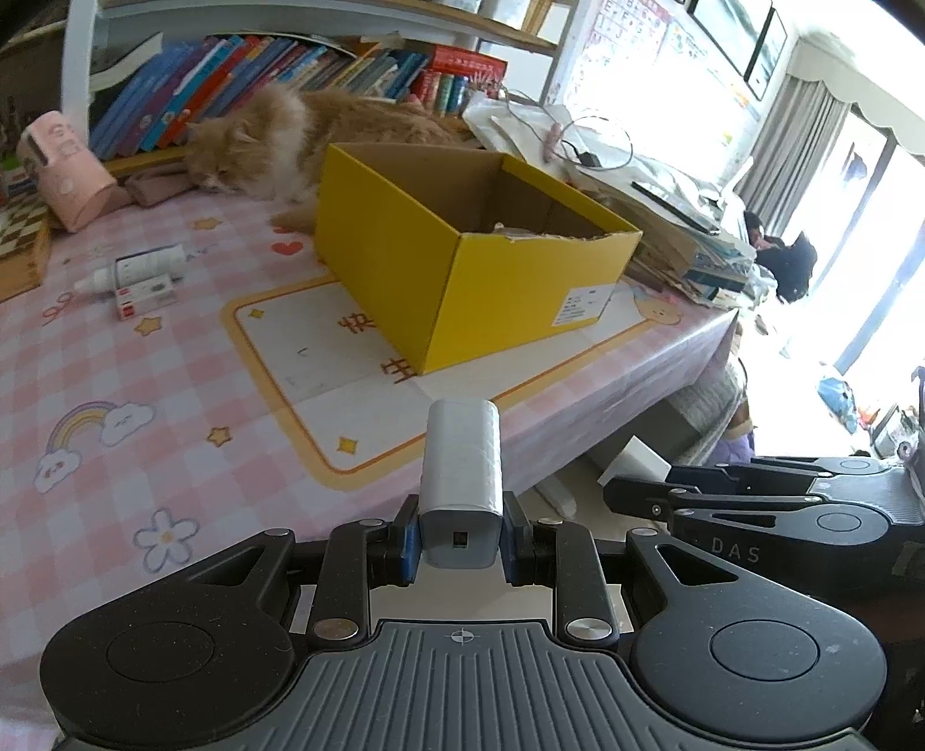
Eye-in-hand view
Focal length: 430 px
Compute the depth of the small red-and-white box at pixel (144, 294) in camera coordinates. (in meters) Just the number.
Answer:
0.29
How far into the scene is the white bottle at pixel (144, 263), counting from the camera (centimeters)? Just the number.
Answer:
29
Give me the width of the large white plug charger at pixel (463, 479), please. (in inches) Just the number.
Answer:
1
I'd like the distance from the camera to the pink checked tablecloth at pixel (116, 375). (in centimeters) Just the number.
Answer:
24
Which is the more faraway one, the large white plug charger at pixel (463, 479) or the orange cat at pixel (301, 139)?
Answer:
orange cat
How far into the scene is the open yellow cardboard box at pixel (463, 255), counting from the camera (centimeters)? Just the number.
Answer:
26
